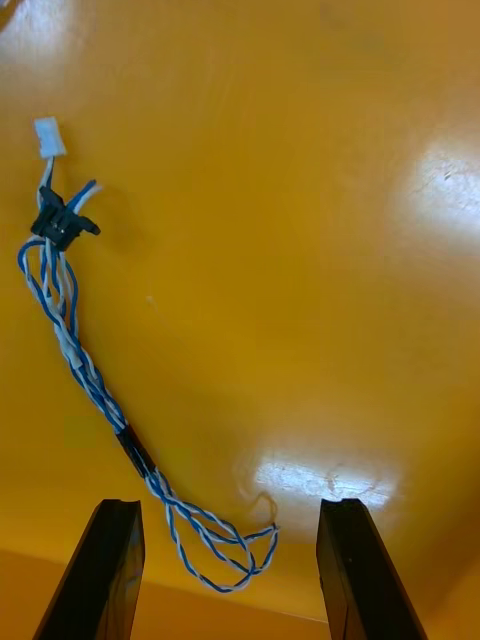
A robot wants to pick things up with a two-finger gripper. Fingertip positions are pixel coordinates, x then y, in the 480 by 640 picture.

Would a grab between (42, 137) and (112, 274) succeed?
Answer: Yes

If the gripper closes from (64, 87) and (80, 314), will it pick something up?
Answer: Yes

